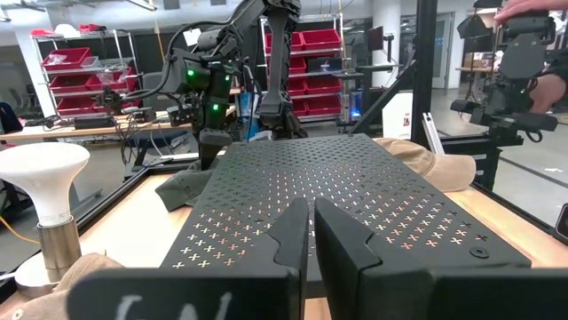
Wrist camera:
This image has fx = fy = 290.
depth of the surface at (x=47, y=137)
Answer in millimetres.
It's roughly 2028 millimetres from the lens.

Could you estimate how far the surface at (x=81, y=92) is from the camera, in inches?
178.0 inches.

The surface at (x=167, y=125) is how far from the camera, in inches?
Estimated at 78.0 inches.

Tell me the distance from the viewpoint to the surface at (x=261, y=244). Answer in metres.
About 0.069 metres.

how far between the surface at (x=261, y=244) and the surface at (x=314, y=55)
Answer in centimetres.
Approximately 482.4 centimetres.

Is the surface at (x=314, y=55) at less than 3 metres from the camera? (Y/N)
N.

